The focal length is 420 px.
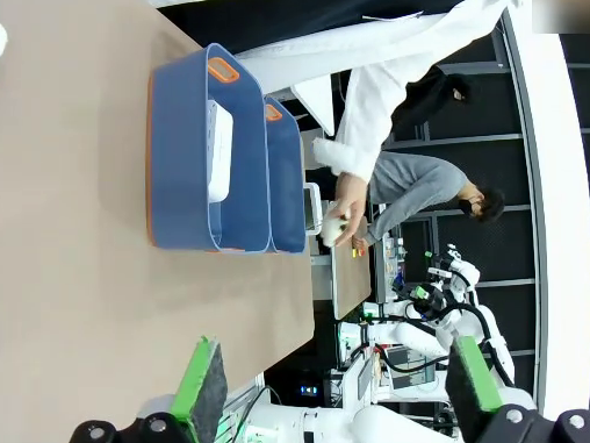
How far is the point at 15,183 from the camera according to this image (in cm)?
32.0

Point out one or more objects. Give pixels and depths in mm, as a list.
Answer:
- basket (180, 164): 493 mm

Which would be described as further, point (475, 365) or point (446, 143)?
point (446, 143)

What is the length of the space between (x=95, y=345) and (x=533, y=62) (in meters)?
4.65

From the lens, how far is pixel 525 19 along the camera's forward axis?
3760 mm

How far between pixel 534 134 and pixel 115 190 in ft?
13.96

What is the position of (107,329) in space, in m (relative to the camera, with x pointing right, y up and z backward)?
(-0.207, -0.116, -0.420)

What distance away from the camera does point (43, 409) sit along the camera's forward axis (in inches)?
12.33

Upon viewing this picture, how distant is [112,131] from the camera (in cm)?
45.6

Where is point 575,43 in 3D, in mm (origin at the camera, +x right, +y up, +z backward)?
(2975, 1951, -3527)

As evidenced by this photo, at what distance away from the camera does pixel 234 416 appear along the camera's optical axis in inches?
36.65

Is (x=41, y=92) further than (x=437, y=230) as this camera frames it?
No

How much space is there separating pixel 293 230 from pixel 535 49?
425.9cm

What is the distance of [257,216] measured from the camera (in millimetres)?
669

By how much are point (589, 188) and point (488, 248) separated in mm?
1236

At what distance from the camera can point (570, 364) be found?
134.13 inches

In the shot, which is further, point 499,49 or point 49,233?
point 499,49

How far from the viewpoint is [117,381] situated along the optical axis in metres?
0.42
